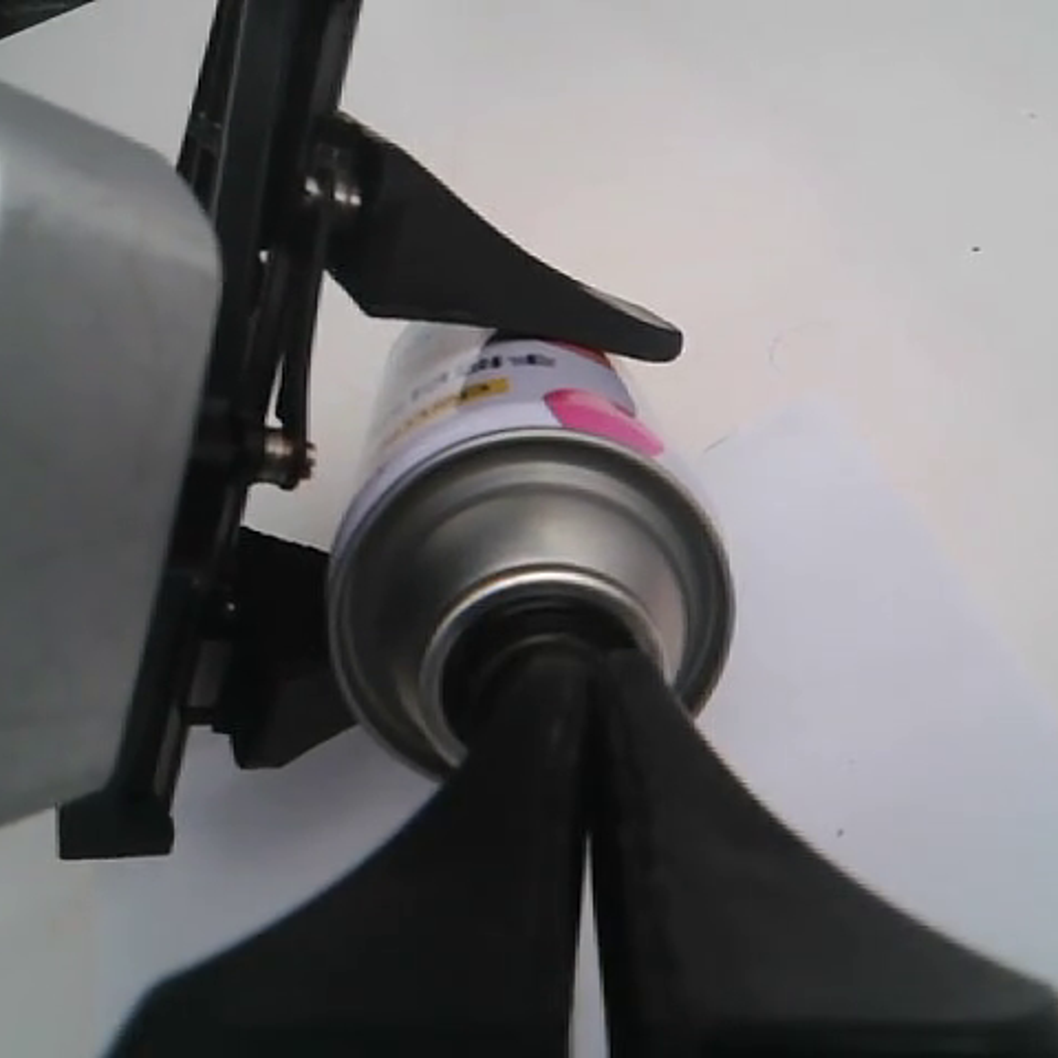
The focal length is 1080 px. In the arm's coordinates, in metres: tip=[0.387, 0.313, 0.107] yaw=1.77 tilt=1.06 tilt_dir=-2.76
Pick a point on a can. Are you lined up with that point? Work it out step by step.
Can: at (468, 554)
Spot straight below the gripper: (763, 1046)
Gap right in the image ≈ -0.016 m
Gap up in the image ≈ 0.034 m
Image right, in the arm's axes = (cos(yaw), sin(yaw)) = (cos(1.77), sin(1.77)) = (-0.198, 0.980)
Image up, in the arm's axes = (-sin(yaw), cos(yaw)) = (-0.980, -0.198)
Move = gap right × image right + gap up × image up = -0.016 × (-0.198, 0.980) + 0.034 × (-0.980, -0.198) = (-0.030, -0.022) m
Target = tip + move = (0.387, 0.313) + (-0.030, -0.022) = (0.357, 0.291) m
Length of the move = √((-0.030)² + (-0.022)²) = 0.037 m
Lined up (within 0.02 m)? 0.037 ≥ 0.02, so no
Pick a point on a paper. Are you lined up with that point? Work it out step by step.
Paper: at (862, 664)
Spot straight below the gripper: (763, 1046)
Gap right in the image ≈ 0.033 m
Gap up in the image ≈ 0.080 m
Image right, in the arm's axes = (cos(yaw), sin(yaw)) = (cos(1.77), sin(1.77)) = (-0.198, 0.980)
Image up, in the arm's axes = (-sin(yaw), cos(yaw)) = (-0.980, -0.198)
Move = gap right × image right + gap up × image up = 0.033 × (-0.198, 0.980) + 0.080 × (-0.980, -0.198) = (-0.085, 0.017) m
Target = tip + move = (0.387, 0.313) + (-0.085, 0.017) = (0.302, 0.330) m
Length of the move = √((-0.085)² + 0.017²) = 0.087 m
Lined up (within 0.02 m)? 0.087 ≥ 0.02, so no
